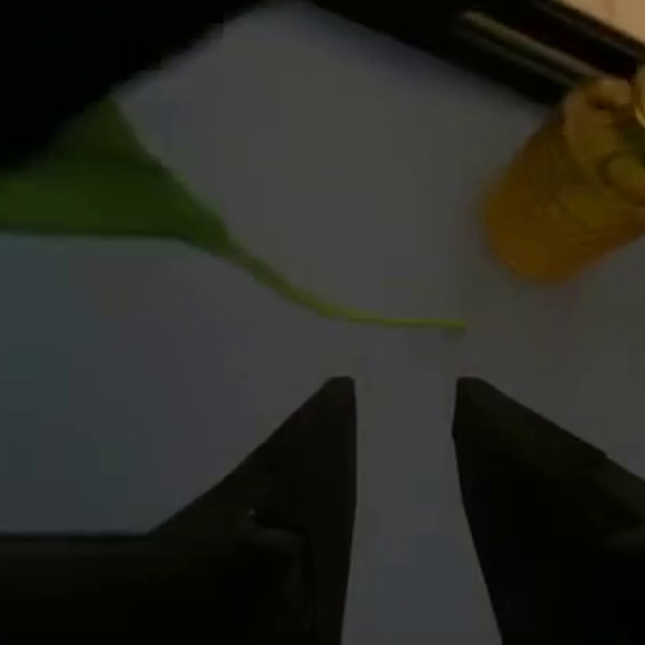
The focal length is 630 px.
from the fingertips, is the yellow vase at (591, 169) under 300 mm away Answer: yes
